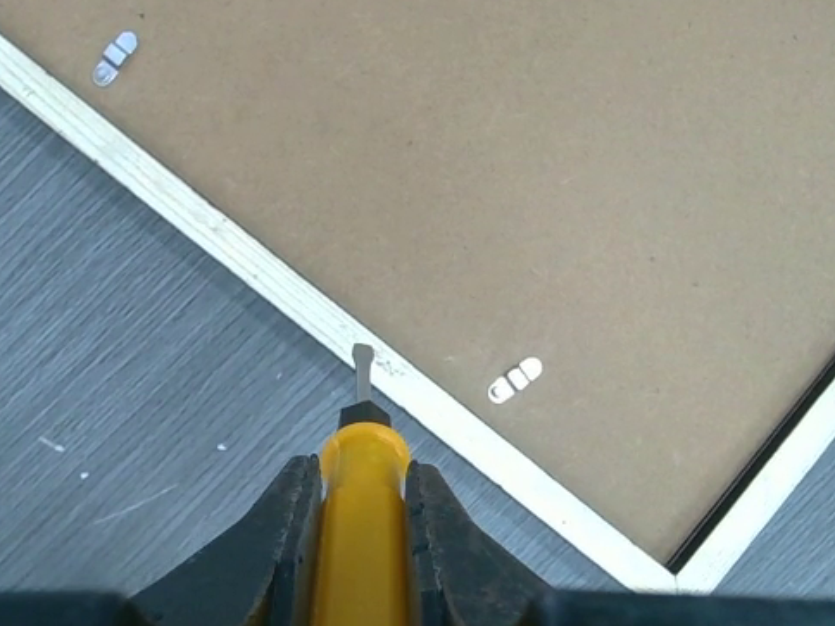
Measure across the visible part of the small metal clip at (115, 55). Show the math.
True size: about 2.3 cm
Opposite edges: (95, 83), (132, 33)
Size in the image = sqrt((132 - 95)^2 + (83 - 33)^2) = 62 px
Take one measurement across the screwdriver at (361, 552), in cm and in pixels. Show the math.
True size: about 1.1 cm
Opposite edges: (318, 552), (406, 552)
Size in the image = 406 - 318 = 88 px
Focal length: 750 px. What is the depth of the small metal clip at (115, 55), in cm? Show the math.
Depth = focal length * true size / size in the image = 750 * 2.3 / 62 = 27.8 cm
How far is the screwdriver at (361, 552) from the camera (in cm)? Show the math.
Depth = focal length * true size / size in the image = 750 * 1.1 / 88 = 9.4 cm
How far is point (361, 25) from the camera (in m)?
0.283
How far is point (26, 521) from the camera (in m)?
0.297
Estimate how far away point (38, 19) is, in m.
0.279
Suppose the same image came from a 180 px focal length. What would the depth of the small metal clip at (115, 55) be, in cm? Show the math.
Depth = focal length * true size / size in the image = 180 * 2.3 / 62 = 6.7 cm
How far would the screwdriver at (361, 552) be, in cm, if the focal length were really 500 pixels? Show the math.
Depth = focal length * true size / size in the image = 500 * 1.1 / 88 = 6.2 cm
